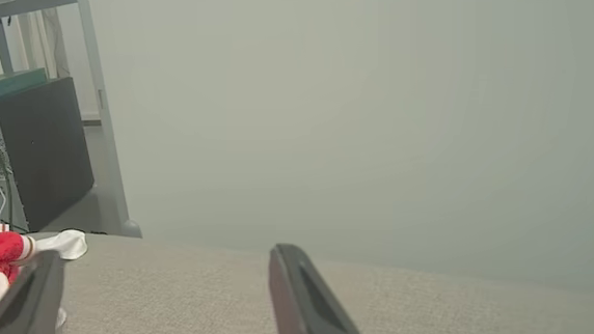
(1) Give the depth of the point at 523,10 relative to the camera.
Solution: 66cm
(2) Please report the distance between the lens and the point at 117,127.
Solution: 90cm
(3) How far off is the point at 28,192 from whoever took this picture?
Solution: 154cm
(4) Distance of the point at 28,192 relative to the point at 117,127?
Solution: 85cm
